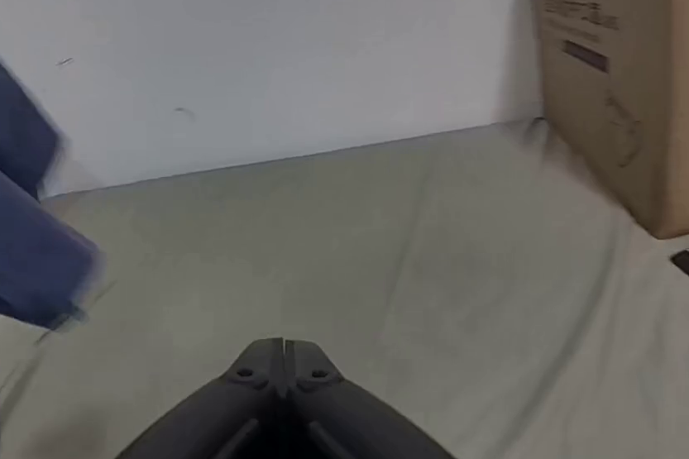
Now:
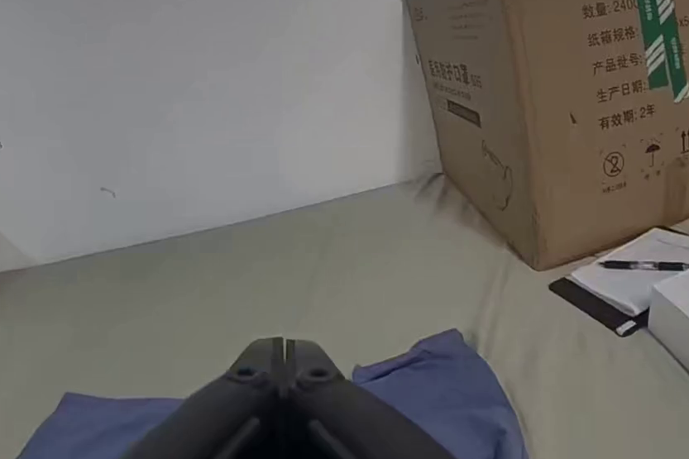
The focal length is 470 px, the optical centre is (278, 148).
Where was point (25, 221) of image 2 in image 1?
[93, 140]
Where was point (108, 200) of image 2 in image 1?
[184, 121]
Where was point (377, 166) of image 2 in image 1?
[475, 103]
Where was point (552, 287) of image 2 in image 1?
[674, 259]
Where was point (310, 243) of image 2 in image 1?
[407, 181]
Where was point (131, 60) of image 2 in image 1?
out of view
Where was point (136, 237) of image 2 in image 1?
[211, 162]
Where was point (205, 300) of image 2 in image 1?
[294, 237]
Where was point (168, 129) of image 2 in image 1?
[254, 48]
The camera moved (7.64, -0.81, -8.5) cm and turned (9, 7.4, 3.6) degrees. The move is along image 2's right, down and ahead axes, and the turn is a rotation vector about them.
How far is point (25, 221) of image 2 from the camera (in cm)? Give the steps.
Match in image 1: (93, 140)
Lens distortion: too large to triangulate
Depth ≈ 133.8 cm
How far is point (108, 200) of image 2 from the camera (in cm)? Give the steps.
Match in image 1: (184, 121)
Lens distortion: too large to triangulate
Depth ≈ 131.0 cm
